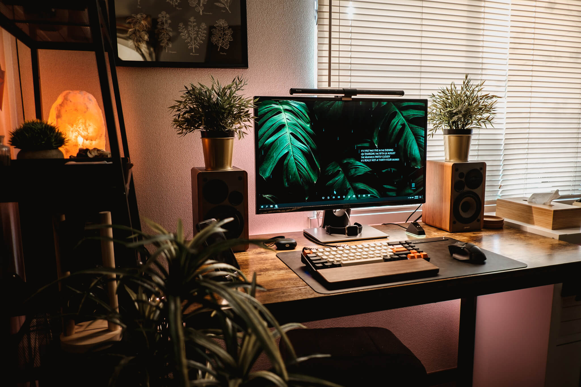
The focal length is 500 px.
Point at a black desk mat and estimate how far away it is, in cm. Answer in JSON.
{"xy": [435, 258], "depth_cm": 158.8}
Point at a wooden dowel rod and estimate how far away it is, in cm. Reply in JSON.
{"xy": [109, 263], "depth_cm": 119.3}
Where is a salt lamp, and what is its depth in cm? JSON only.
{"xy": [78, 121], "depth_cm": 150.4}
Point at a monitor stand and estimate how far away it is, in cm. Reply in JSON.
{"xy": [341, 222], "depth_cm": 187.5}
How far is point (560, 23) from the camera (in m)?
2.39
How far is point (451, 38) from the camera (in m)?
2.18
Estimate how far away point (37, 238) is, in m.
1.29
